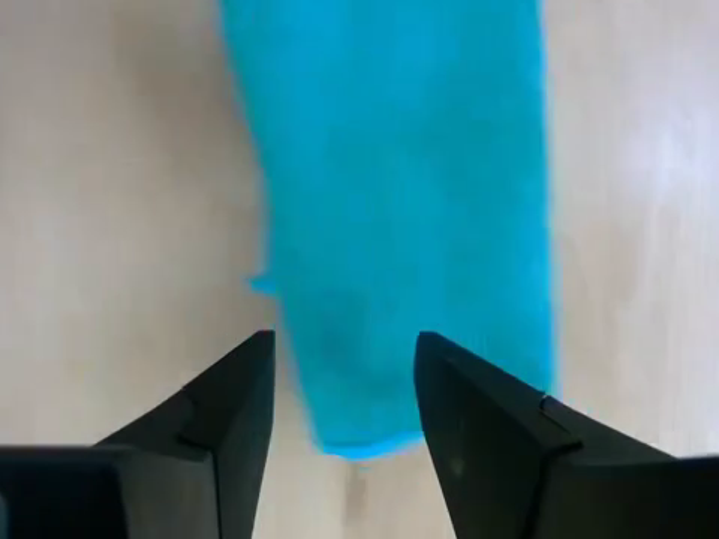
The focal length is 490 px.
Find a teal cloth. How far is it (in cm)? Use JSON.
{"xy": [391, 87], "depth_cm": 14.4}
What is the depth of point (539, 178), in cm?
15.5
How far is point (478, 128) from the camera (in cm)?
15.0
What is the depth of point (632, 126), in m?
0.16
